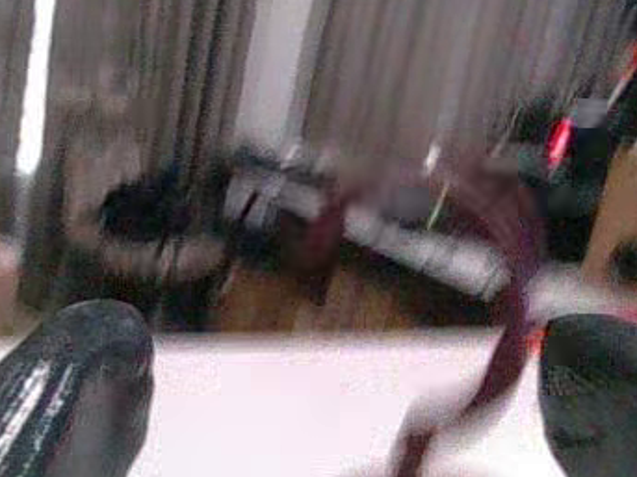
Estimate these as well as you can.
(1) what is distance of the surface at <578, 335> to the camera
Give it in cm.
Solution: ~9.7 cm
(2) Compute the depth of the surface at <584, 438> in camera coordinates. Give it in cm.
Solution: ~9.2 cm
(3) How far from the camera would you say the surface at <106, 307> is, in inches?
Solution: ~3.6 in
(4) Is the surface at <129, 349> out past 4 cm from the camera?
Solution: yes
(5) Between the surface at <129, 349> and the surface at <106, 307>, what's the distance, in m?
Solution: ~0.007 m
